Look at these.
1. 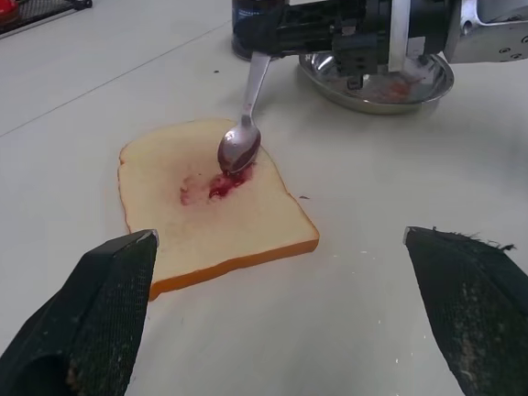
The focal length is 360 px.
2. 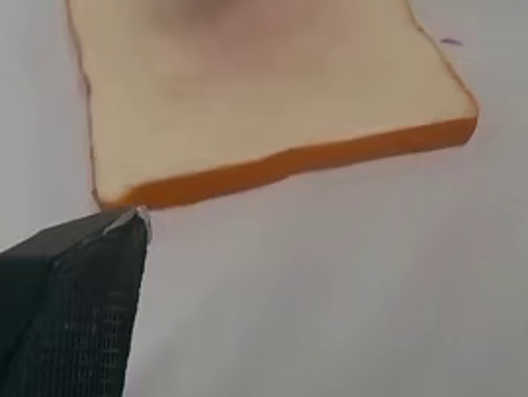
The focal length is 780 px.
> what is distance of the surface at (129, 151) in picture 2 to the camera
8.0 inches
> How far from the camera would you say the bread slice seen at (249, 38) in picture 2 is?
8.9 inches
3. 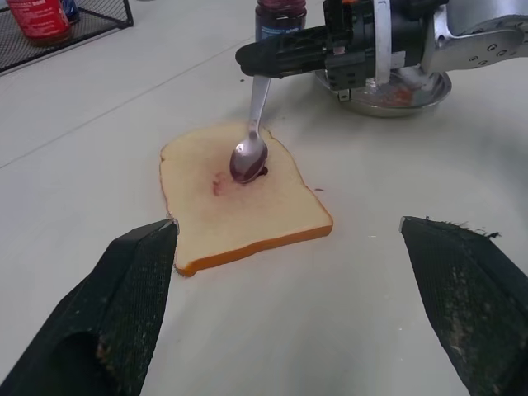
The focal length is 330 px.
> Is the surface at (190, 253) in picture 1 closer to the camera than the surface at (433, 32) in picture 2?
Yes
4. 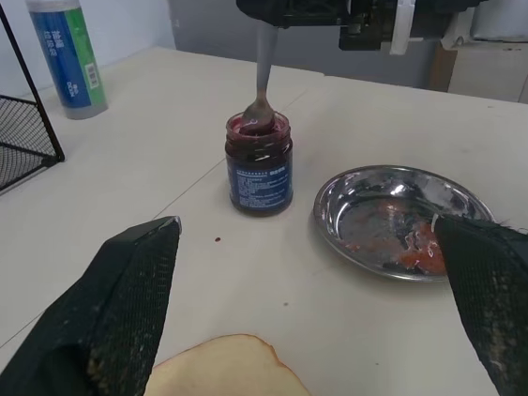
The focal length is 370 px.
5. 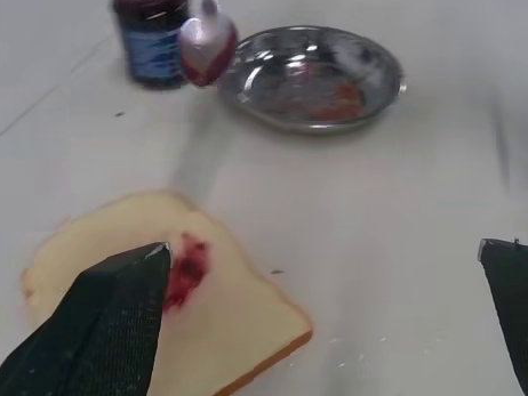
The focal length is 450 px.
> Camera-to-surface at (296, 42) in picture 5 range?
15.2 inches
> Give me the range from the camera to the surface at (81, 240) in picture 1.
8.2 inches
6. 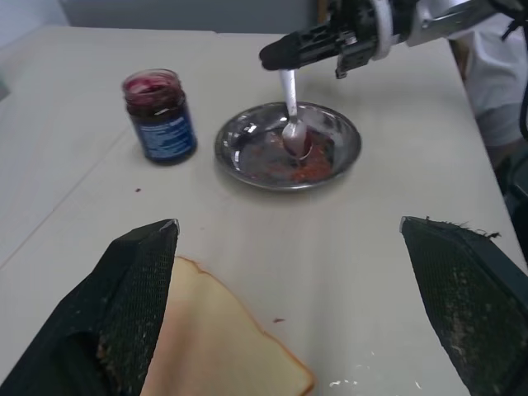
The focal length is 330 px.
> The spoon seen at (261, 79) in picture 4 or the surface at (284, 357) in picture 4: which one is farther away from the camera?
The spoon seen at (261, 79) in picture 4
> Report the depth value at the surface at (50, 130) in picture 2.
8.7 inches
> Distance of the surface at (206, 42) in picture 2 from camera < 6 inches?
No
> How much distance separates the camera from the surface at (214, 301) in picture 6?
8.2 inches
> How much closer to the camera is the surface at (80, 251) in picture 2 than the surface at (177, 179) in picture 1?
5.9 inches
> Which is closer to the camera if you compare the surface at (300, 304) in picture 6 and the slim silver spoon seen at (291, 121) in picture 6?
The surface at (300, 304) in picture 6
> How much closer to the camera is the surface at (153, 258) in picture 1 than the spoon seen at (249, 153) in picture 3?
6.3 inches
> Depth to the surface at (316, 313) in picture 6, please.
8.4 inches
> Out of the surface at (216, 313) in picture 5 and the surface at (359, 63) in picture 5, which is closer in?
The surface at (216, 313) in picture 5
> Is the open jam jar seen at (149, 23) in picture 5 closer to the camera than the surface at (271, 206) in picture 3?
No
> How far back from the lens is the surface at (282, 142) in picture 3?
12.0 inches
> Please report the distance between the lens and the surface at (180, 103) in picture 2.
8.4 inches
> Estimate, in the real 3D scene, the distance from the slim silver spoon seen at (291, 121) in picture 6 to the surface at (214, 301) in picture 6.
8.0 inches
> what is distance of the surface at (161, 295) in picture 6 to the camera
3.4 inches
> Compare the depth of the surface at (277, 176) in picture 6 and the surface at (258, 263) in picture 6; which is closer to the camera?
The surface at (258, 263) in picture 6
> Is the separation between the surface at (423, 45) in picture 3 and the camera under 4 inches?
No
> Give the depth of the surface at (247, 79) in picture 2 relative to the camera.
8.5 inches
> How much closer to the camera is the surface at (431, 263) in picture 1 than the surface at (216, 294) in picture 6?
4.8 inches
